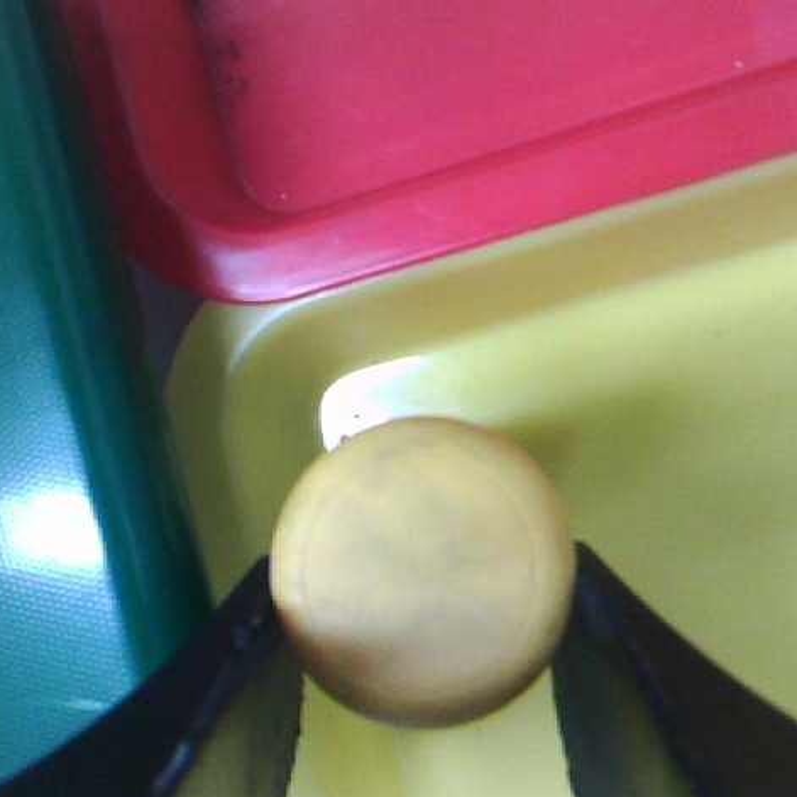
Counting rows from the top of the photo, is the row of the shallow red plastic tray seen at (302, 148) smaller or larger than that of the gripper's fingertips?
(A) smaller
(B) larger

(A) smaller

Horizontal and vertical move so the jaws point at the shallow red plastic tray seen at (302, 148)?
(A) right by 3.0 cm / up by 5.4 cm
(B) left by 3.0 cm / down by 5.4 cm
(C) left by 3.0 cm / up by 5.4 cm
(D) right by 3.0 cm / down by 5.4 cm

(C) left by 3.0 cm / up by 5.4 cm

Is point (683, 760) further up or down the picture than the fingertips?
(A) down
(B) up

(A) down

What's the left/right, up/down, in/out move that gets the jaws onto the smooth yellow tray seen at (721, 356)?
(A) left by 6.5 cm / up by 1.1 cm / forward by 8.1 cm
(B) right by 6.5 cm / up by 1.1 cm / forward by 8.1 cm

(B) right by 6.5 cm / up by 1.1 cm / forward by 8.1 cm

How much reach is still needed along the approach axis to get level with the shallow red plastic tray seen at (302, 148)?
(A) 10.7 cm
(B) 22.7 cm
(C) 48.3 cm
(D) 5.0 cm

(A) 10.7 cm

